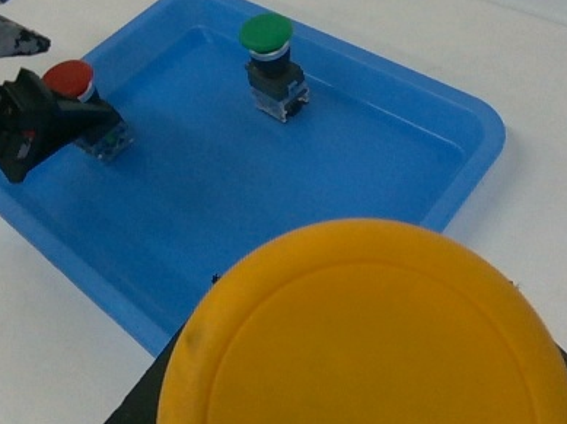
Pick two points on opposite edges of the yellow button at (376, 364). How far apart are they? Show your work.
Physical size ≈ 4.4 cm
Opposite edges: (168, 364), (564, 364)
Size in pixels = 564 − 168 = 396 px
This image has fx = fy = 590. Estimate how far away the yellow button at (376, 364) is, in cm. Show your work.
Depth = focal length × physical size ÷ size in pixels = 590 × 4.4 ÷ 396 = 6.6 cm
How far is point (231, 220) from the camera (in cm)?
39.3
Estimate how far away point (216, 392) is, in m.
0.062
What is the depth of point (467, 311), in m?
0.063
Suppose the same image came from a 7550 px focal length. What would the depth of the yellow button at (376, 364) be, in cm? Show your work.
Depth = focal length × physical size ÷ size in pixels = 7550 × 4.4 ÷ 396 = 83.9 cm
